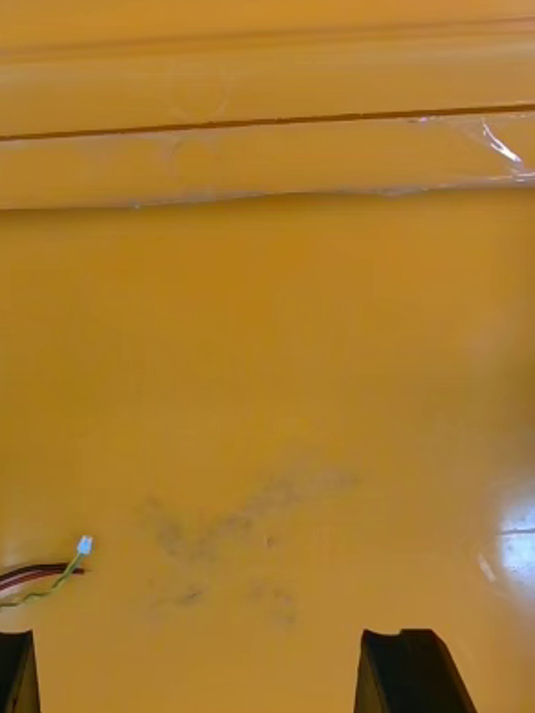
Input: Which one is more in the foreground, point column 319, row 305 or point column 444, row 57?
Output: point column 444, row 57
Input: distance camera point column 229, row 279
Output: 0.231m
Input: Depth reading at point column 131, row 611?
Output: 0.277m
Input: Checking: how far is point column 145, row 272 from point column 444, row 57?
Output: 0.115m
Input: Report the depth value at point column 145, row 272.
Output: 0.228m
Input: What depth would a depth sensor at the camera report for point column 33, row 512?
Output: 0.258m
Input: Point column 438, row 329 is how far from the camera?
Output: 0.244m
